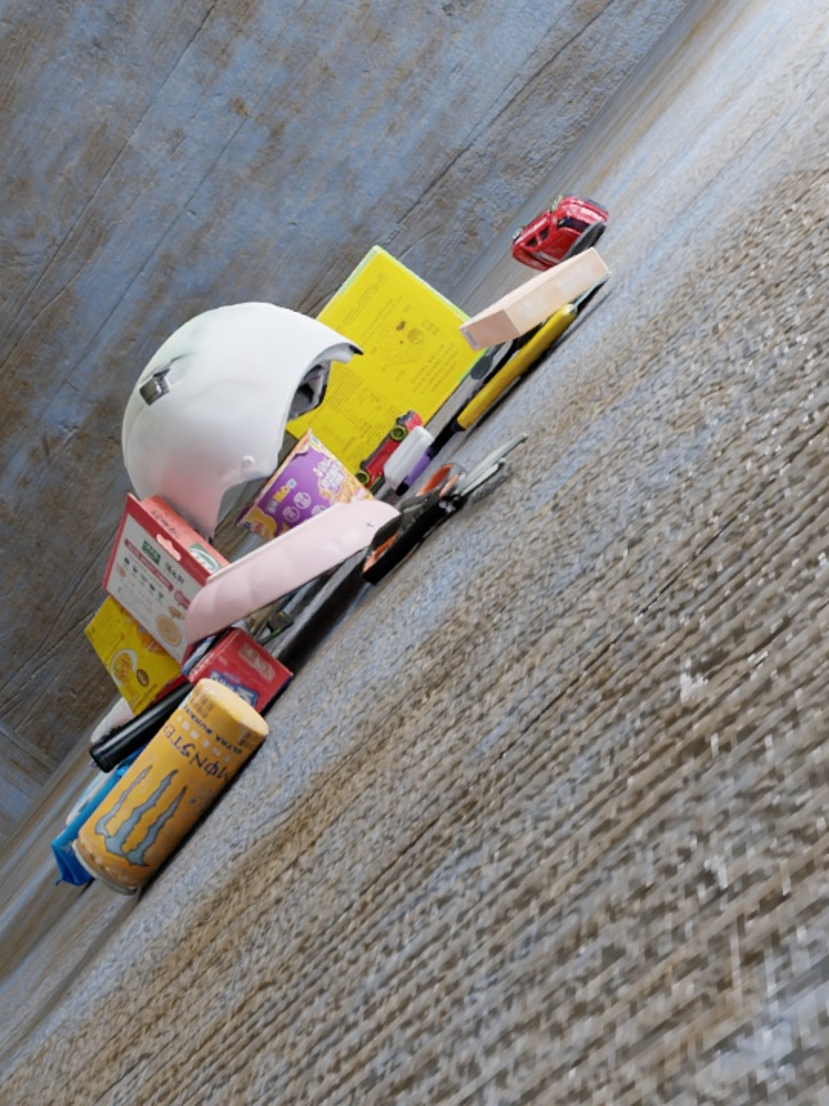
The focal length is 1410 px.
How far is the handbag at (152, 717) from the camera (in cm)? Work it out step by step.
Edge pixels: (88, 755), (223, 636)
Real span ≈ 18.2 cm
Span in pixels = sqrt((223 - 88)^2 + (755 - 636)^2) = 180 px
Depth = focal length * real span / span in pixels = 1410 * 18.2 / 180 = 142.6 cm
